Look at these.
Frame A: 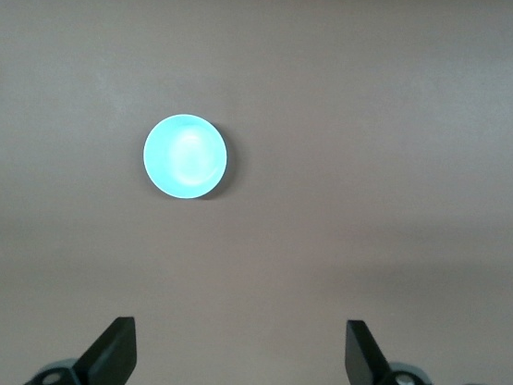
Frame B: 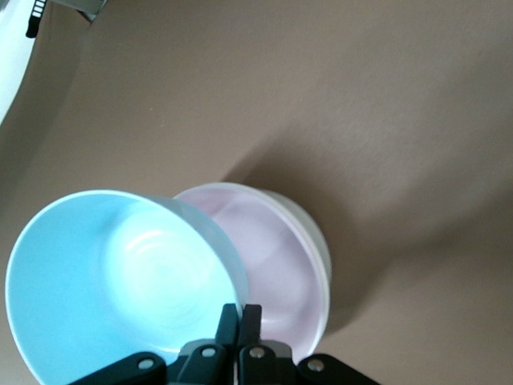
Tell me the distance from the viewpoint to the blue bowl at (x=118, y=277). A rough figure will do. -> Looks like 20 cm.
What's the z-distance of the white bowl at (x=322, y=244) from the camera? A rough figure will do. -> 22 cm.
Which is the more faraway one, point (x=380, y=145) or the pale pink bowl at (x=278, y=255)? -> The pale pink bowl at (x=278, y=255) is further away.
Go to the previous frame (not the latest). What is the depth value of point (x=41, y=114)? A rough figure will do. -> The camera is 56 cm from point (x=41, y=114).
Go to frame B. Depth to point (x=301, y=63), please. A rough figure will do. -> The depth is 22 cm.
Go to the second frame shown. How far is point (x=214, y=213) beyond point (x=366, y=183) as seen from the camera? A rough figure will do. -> Something like 4 cm.
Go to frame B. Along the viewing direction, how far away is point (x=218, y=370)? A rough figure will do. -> About 11 cm.
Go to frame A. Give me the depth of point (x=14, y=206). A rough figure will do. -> 58 cm.
